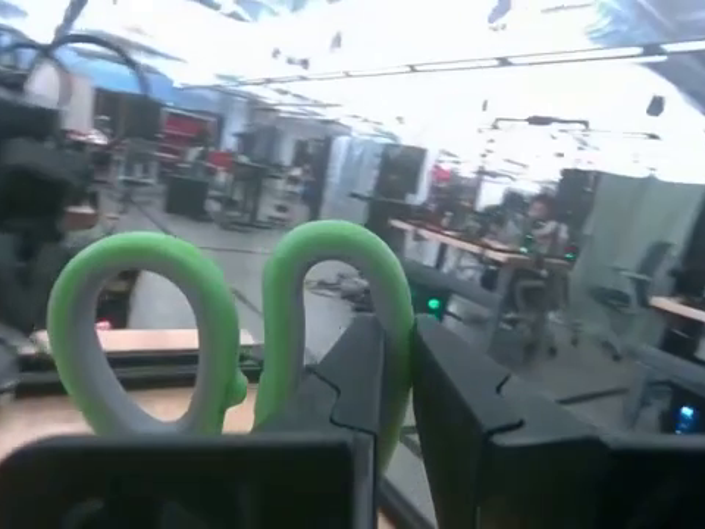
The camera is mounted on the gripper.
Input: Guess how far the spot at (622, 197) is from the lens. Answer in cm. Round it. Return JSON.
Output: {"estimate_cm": 408}
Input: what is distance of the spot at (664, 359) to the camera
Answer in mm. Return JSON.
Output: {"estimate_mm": 2496}
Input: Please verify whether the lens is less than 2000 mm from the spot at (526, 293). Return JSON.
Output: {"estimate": false}
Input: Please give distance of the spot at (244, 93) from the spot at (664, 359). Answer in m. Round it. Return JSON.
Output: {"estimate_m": 4.49}
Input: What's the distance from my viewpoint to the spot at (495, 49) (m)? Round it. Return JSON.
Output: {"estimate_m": 4.39}
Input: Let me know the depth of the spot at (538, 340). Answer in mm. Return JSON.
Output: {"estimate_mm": 3838}
